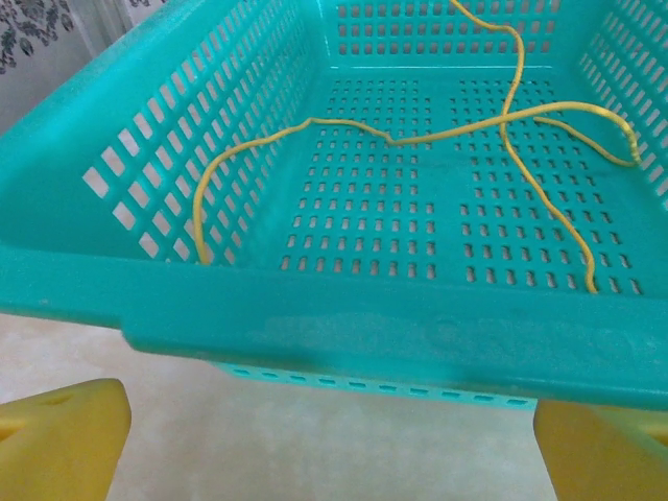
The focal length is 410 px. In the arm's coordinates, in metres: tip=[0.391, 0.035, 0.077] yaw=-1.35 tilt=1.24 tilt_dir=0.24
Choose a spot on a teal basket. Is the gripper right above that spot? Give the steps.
Teal basket: pixel (411, 268)
Spot straight below the gripper: (330, 403)
Offset right in the image ≈ 0.037 m
Offset up in the image ≈ 0.095 m
Image right, in the arm's axes = (cos(yaw), sin(yaw)) = (cos(-1.35), sin(-1.35)) = (0.219, -0.976)
Image up, in the arm's axes = (-sin(yaw), cos(yaw)) = (0.976, 0.219)
Move = offset right × image right + offset up × image up = 0.037 × (0.219, -0.976) + 0.095 × (0.976, 0.219) = (0.101, -0.015) m
New position = tip + move = (0.391, 0.035) + (0.101, -0.015) = (0.492, 0.020) m
Distance to move = √(0.101² + (-0.015)²) = 0.102 m
Lined up (within 0.02 m)? 0.102 ≥ 0.02, so no
